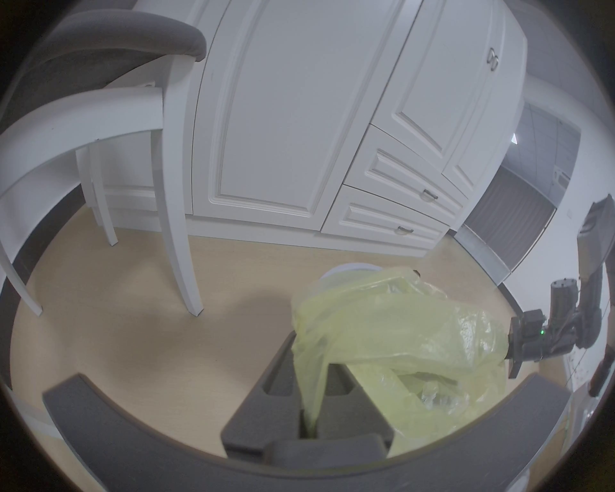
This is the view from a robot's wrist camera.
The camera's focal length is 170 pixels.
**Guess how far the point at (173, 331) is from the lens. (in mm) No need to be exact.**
259 millimetres

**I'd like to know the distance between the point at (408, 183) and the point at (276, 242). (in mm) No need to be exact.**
511 millimetres

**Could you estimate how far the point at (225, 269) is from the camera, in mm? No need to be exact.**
427 millimetres

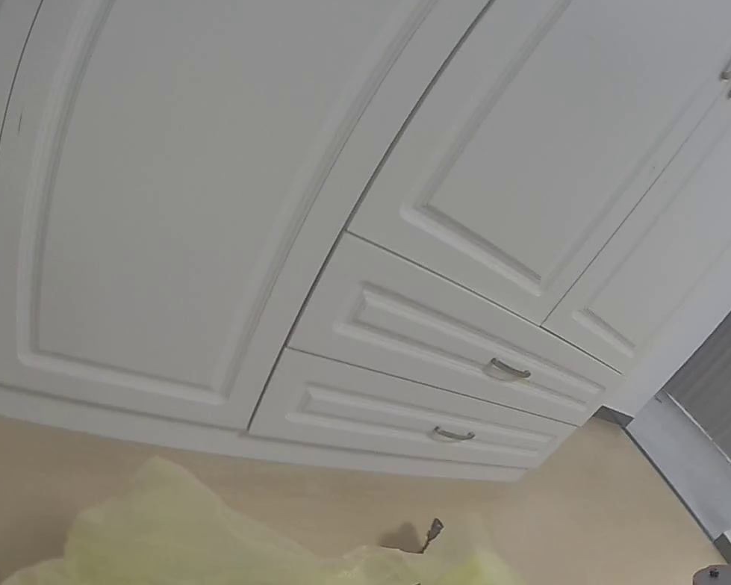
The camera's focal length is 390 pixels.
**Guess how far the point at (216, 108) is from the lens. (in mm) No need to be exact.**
388 millimetres

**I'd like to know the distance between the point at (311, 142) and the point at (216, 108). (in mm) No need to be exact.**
104 millimetres

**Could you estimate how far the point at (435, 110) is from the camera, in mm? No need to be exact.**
436 millimetres

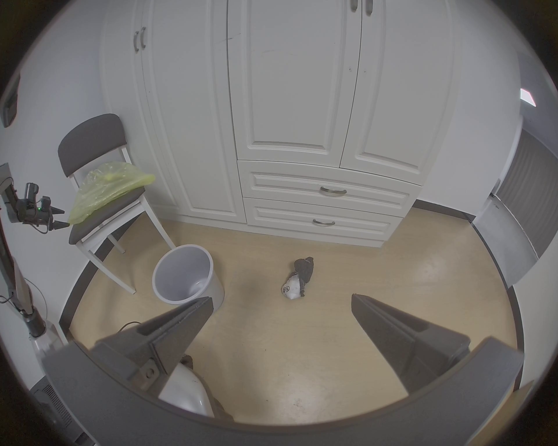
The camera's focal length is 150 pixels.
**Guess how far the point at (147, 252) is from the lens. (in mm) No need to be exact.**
740 millimetres

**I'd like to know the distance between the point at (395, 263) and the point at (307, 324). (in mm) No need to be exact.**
625 millimetres

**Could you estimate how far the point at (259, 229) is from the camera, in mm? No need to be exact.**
853 millimetres

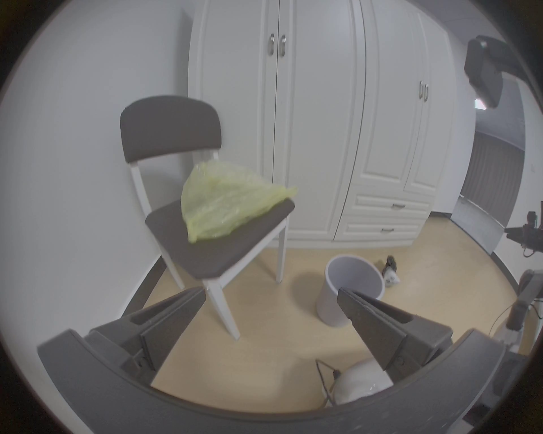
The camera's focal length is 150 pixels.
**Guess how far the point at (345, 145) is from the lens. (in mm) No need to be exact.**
597 millimetres

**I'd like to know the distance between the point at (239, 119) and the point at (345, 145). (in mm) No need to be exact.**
491 millimetres

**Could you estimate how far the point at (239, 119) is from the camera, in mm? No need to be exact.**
553 millimetres

